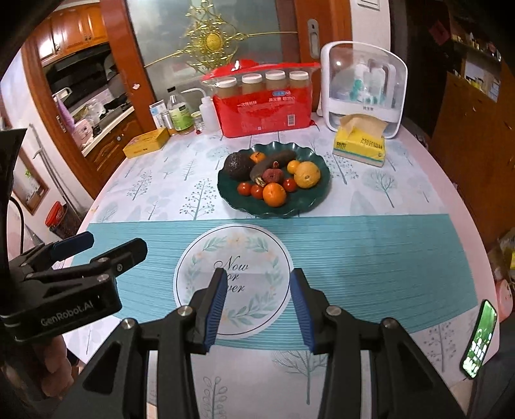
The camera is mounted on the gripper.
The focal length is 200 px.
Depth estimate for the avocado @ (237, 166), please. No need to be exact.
40 cm
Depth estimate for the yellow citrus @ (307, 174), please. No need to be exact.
36 cm
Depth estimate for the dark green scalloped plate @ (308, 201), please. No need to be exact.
35 cm
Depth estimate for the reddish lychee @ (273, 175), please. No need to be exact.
36 cm
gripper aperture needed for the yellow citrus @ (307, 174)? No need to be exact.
5 cm
